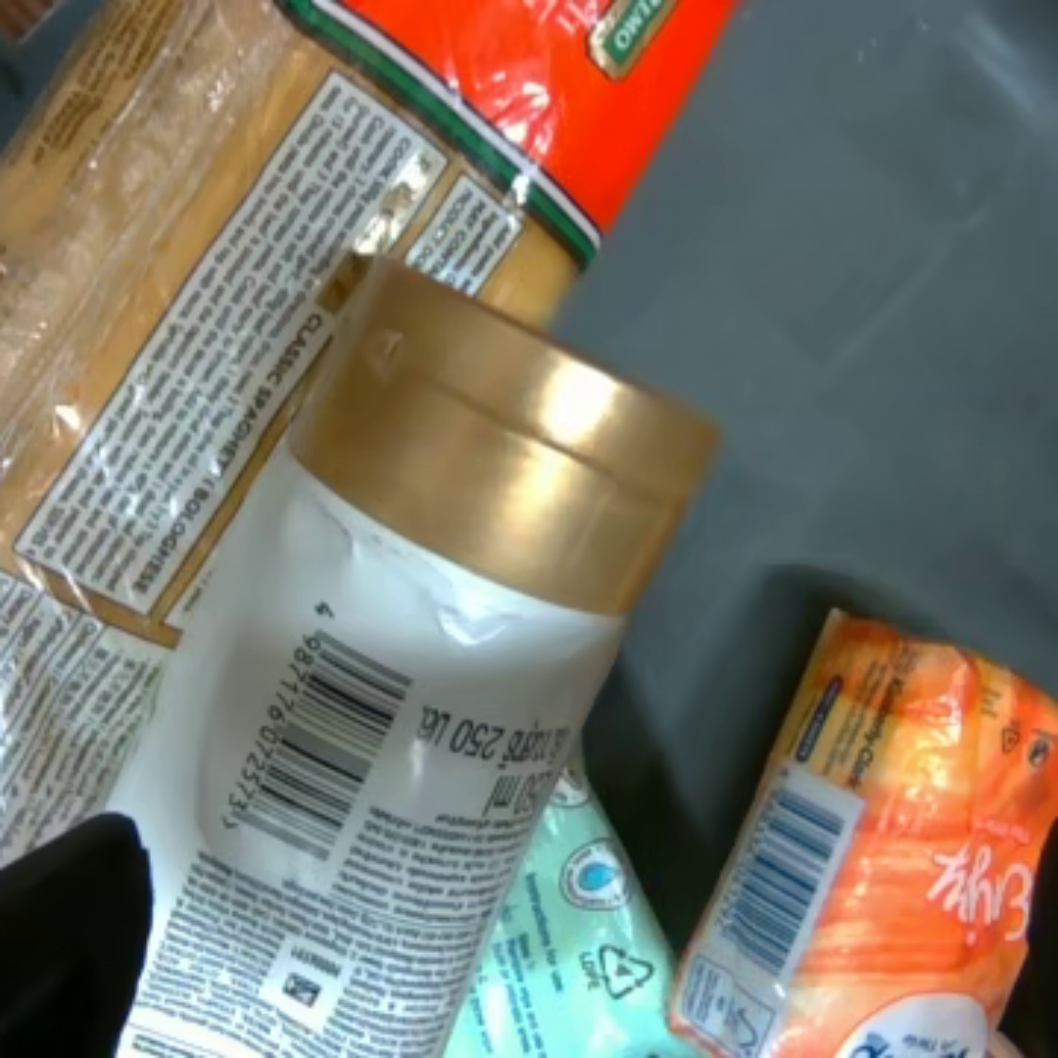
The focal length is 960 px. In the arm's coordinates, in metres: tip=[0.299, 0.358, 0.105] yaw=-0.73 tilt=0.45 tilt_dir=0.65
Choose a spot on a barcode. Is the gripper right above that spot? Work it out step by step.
Barcode: at (351, 695)
Spot straight below the gripper: (551, 803)
Error right in the image: about -0.024 m
Error up in the image: about 0.015 m
Image right, in the arm's axes = (cos(yaw), sin(yaw)) = (cos(-0.73), sin(-0.73)) = (0.745, -0.667)
Image up, in the arm's axes = (-sin(yaw), cos(yaw)) = (0.667, 0.745)
Move = error right * image right + error up * image up = -0.024 * (0.745, -0.667) + 0.015 * (0.667, 0.745) = (-0.008, 0.027) m
Goal = tip + move = (0.299, 0.358) + (-0.008, 0.027) = (0.291, 0.385) m
Length of the move = sqrt((-0.008)^2 + 0.027^2) = 0.028 m
Lined up (within 0.02 m)? 0.028 >= 0.02, so no
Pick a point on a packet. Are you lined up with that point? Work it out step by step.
Packet: at (853, 956)
Spot straight below the gripper: (551, 803)
Error right in the image: about 0.047 m
Error up in the image: about -0.029 m
Image right, in the arm's axes = (cos(yaw), sin(yaw)) = (cos(-0.73), sin(-0.73)) = (0.745, -0.667)
Image up, in the arm's axes = (-sin(yaw), cos(yaw)) = (0.667, 0.745)
Move = error right * image right + error up * image up = 0.047 * (0.745, -0.667) + (-0.029) * (0.667, 0.745) = (0.016, -0.053) m
Goal = tip + move = (0.299, 0.358) + (0.016, -0.053) = (0.315, 0.305) m
Length of the move = sqrt(0.016^2 + (-0.053)^2) = 0.055 m
Lined up (within 0.02 m)? 0.055 >= 0.02, so no
